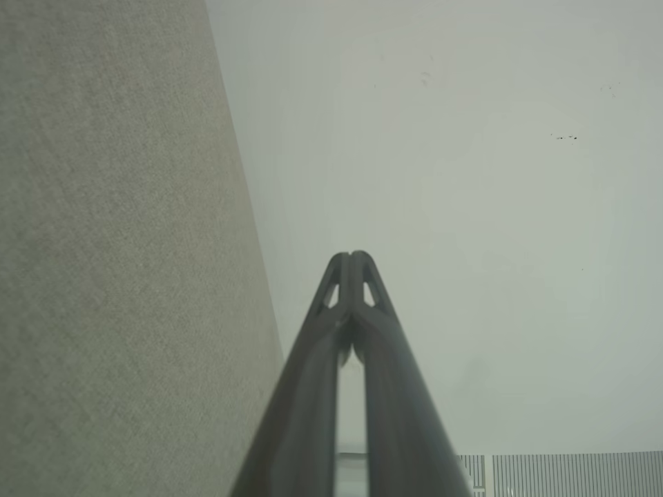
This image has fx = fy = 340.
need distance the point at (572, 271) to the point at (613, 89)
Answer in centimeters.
37.3 cm.

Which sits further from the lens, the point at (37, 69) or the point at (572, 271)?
The point at (572, 271).

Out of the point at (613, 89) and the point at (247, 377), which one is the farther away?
The point at (613, 89).

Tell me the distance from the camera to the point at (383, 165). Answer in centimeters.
58.7 cm.

